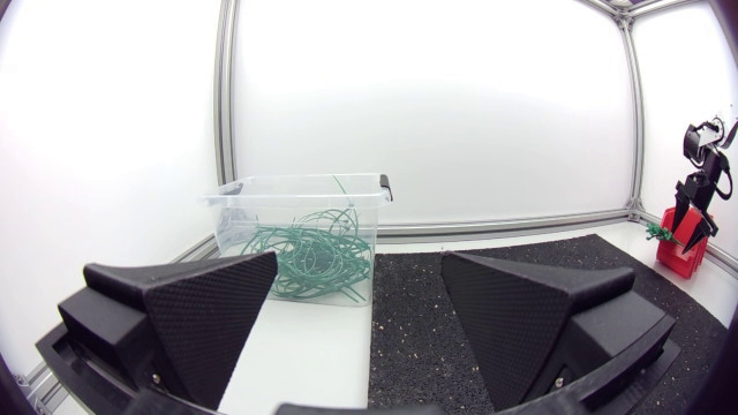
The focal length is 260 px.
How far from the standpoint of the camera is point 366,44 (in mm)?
556

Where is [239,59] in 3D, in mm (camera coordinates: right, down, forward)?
(-313, -339, 579)

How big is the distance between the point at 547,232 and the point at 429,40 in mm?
583

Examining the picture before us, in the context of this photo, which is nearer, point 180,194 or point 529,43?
point 180,194

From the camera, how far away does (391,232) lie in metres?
0.598

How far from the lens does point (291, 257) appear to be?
34.8 centimetres

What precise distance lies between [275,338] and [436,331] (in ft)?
0.676

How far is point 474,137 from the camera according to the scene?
58.3cm

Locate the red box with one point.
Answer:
(678, 248)

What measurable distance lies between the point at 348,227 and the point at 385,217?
0.320 m

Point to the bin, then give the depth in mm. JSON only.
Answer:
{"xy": [300, 231], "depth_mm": 332}

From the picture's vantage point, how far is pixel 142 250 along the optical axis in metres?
0.328

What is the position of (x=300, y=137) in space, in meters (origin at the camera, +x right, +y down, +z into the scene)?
(-0.139, -0.121, 0.611)

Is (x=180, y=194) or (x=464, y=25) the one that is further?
(x=464, y=25)

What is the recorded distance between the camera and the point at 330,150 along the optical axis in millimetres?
612

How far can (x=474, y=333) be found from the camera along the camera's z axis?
87mm

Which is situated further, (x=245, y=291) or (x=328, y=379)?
(x=328, y=379)

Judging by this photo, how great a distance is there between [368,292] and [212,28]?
2.279ft

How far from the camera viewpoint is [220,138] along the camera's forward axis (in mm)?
580
